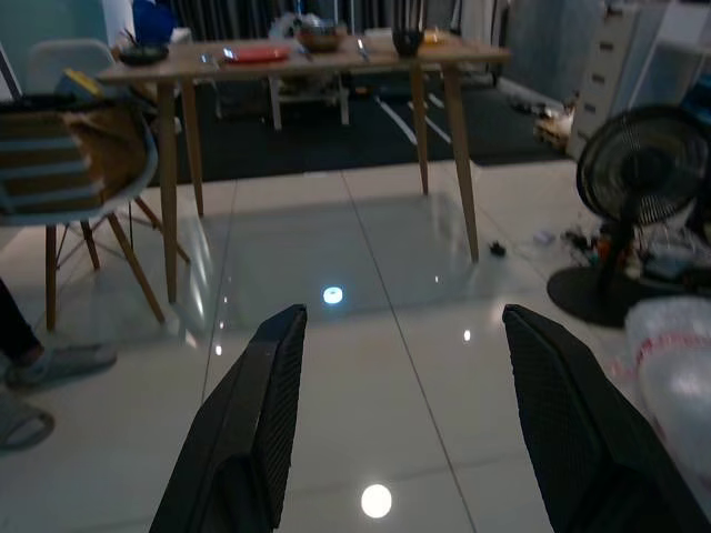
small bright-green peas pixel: Not found
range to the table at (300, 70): 112.9 cm
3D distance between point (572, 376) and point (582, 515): 2.3 cm
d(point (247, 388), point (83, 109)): 133.0 cm
